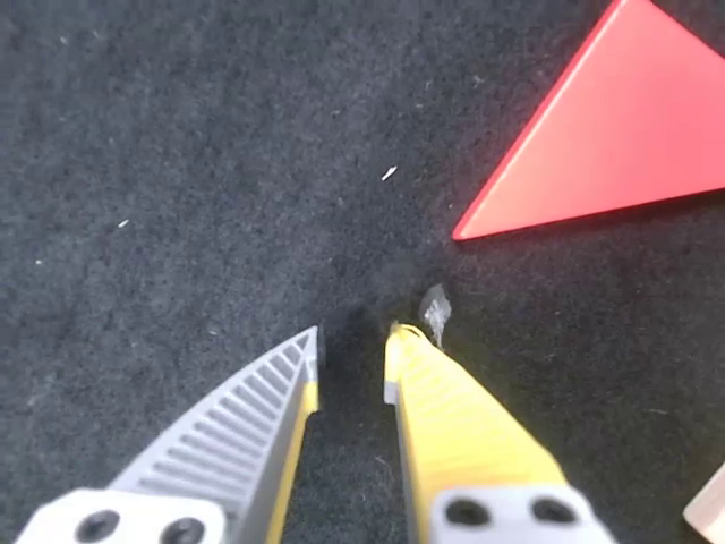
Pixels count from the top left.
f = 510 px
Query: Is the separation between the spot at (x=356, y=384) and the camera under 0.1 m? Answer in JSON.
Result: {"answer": false}
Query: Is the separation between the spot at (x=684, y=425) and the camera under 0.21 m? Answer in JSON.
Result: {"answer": true}
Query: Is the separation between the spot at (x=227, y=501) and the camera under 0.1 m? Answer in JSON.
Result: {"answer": true}
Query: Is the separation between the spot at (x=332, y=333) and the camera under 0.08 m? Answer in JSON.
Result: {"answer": false}
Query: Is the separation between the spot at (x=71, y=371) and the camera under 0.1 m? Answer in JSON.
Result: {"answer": false}
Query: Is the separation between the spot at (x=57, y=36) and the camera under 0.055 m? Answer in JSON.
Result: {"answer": false}
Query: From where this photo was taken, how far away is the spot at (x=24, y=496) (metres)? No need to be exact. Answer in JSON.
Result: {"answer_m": 0.14}
